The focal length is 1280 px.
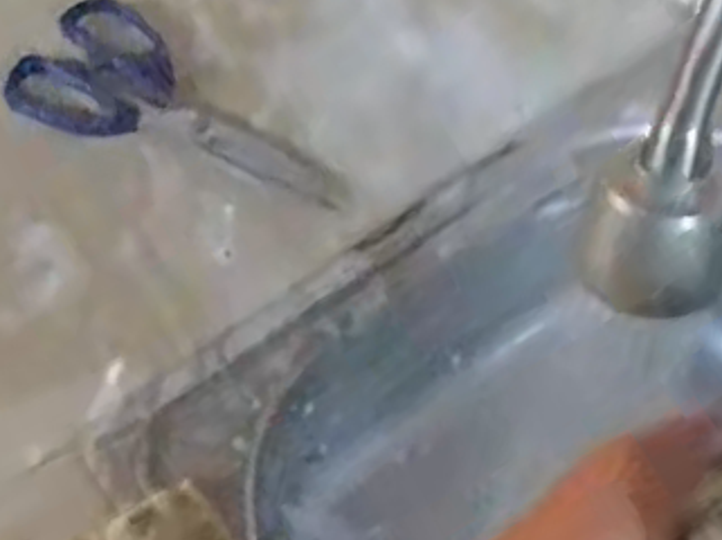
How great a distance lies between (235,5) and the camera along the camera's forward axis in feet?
2.365

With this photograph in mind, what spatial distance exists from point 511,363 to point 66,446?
298mm

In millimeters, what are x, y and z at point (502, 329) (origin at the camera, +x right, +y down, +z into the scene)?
(81, 34, 760)

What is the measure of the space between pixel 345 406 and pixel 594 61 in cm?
22.8

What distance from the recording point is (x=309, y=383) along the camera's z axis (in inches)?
25.05

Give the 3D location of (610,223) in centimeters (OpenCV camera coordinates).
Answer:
(8.3, -1.6, 44.4)

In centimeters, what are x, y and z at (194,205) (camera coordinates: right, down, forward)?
(-8.5, -3.3, 64.9)

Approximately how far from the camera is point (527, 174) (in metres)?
0.684

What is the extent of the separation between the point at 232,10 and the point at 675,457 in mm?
409

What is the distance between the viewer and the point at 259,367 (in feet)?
2.011

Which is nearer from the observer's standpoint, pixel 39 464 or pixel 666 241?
pixel 666 241

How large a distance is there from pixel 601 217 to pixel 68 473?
27.7 cm

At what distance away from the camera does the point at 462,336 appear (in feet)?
2.410

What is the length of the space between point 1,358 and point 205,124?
165 mm

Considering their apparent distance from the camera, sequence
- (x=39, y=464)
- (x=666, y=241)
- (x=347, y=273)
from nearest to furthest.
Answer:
(x=666, y=241), (x=39, y=464), (x=347, y=273)

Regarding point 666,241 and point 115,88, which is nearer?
point 666,241

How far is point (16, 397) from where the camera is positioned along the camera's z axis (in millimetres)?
595

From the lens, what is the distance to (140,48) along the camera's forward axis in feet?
2.261

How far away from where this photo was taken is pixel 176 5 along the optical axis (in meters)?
0.710

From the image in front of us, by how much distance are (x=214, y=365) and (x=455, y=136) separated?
0.599ft

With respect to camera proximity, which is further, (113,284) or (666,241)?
(113,284)

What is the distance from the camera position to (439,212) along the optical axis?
0.662 m

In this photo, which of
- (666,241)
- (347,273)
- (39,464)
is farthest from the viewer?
(347,273)
